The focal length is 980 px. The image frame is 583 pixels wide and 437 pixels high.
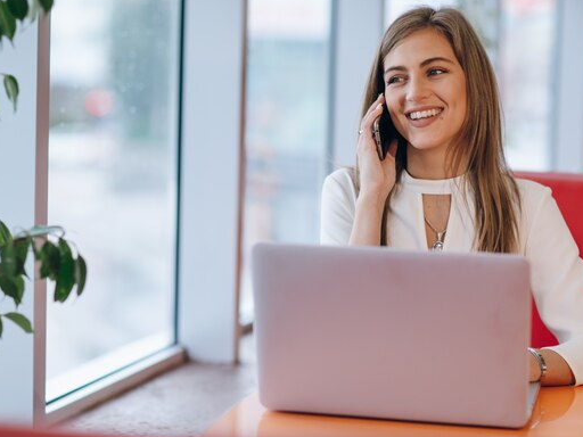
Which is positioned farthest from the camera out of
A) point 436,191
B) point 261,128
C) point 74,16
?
point 261,128

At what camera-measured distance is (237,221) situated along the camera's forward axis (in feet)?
14.5

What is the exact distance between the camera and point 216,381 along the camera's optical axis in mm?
4131

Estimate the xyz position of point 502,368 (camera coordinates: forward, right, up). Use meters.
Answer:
(1.25, 0.27, -0.19)

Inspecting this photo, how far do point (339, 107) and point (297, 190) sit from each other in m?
0.59

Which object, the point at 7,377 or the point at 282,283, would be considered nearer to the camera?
the point at 282,283

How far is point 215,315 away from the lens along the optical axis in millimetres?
4481

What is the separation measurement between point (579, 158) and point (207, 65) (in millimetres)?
4569

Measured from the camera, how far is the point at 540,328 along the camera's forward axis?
2.35 meters

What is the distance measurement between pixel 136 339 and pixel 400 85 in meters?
2.52

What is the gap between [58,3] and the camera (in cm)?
342

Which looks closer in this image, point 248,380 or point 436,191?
point 436,191

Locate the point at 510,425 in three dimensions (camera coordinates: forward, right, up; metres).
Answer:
(1.30, 0.29, -0.28)

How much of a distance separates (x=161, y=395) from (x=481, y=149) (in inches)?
84.5

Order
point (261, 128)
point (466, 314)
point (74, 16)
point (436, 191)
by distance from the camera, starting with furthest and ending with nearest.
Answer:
point (261, 128)
point (74, 16)
point (436, 191)
point (466, 314)

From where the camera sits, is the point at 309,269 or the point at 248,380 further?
the point at 248,380

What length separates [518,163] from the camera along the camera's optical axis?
25.5 feet

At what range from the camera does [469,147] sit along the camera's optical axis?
2.13 metres

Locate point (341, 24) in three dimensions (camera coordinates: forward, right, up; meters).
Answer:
(5.58, 0.28, 1.11)

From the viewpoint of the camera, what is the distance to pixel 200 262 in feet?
14.7

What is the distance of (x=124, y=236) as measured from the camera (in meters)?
4.16

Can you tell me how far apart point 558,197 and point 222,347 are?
2.40 metres

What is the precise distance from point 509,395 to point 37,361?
2.02 metres
